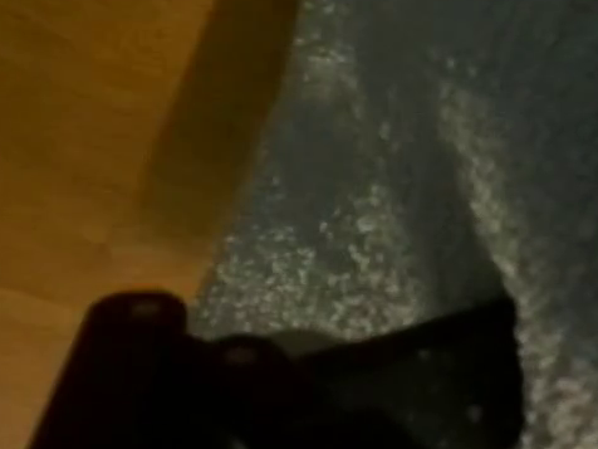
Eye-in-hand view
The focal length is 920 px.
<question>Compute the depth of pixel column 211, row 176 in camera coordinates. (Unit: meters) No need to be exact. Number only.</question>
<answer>0.28</answer>
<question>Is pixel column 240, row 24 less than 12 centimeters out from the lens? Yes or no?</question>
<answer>no</answer>
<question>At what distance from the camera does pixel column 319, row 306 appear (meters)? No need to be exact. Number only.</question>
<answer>0.16</answer>
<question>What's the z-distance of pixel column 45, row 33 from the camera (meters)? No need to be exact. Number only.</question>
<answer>0.26</answer>
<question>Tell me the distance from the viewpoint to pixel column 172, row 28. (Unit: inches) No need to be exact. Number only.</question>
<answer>10</answer>
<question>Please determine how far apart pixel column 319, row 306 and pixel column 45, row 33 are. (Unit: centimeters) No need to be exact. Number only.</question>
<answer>14</answer>
